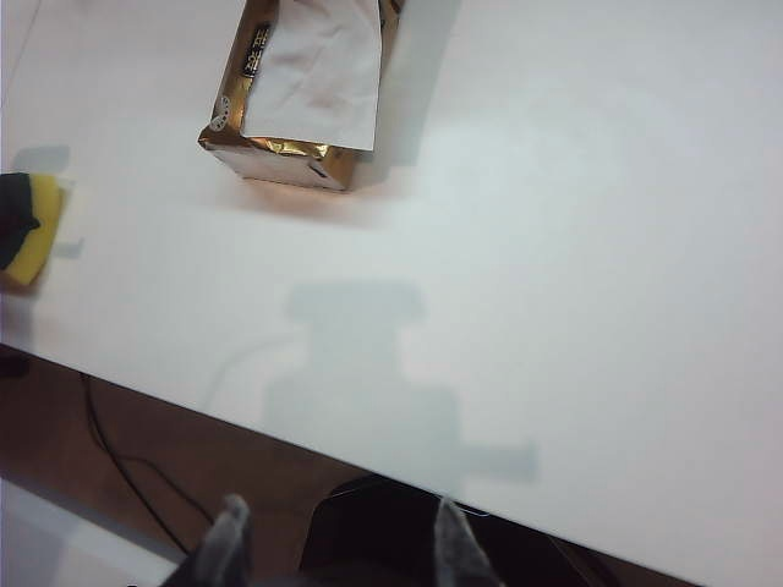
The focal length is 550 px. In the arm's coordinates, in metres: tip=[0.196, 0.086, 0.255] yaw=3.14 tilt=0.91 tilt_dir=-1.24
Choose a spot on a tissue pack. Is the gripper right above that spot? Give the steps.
Tissue pack: at (302, 100)
Going straight down, the gripper lands at: (553, 478)
Offset right in the image ≈ -0.134 m
Offset up in the image ≈ 0.228 m
Image right, in the arm's axes = (cos(yaw), sin(yaw)) = (cos(3.14), sin(3.14)) = (-1.000, 0.002)
Image up, in the arm's axes = (-sin(yaw), cos(yaw)) = (-0.002, -1.000)
Move = offset right × image right + offset up × image up = -0.134 × (-1.000, 0.002) + 0.228 × (-0.002, -1.000) = (0.134, -0.228) m
Target = tip + move = (0.196, 0.086) + (0.134, -0.228) = (0.330, -0.142) m
Length of the move = √(0.134² + (-0.228)²) = 0.264 m
Lined up (within 0.02 m)? 0.264 ≥ 0.02, so no
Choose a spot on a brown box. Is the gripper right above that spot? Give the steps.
Brown box: at (306, 164)
Going straight down, the gripper lands at: (553, 478)
Offset right in the image ≈ -0.139 m
Offset up in the image ≈ 0.192 m
Image right, in the arm's axes = (cos(yaw), sin(yaw)) = (cos(3.14), sin(3.14)) = (-1.000, 0.002)
Image up, in the arm's axes = (-sin(yaw), cos(yaw)) = (-0.002, -1.000)
Move = offset right × image right + offset up × image up = -0.139 × (-1.000, 0.002) + 0.192 × (-0.002, -1.000) = (0.139, -0.192) m
Target = tip + move = (0.196, 0.086) + (0.139, -0.192) = (0.335, -0.106) m
Length of the move = √(0.139² + (-0.192)²) = 0.237 m
Lined up (within 0.02 m)? 0.237 ≥ 0.02, so no
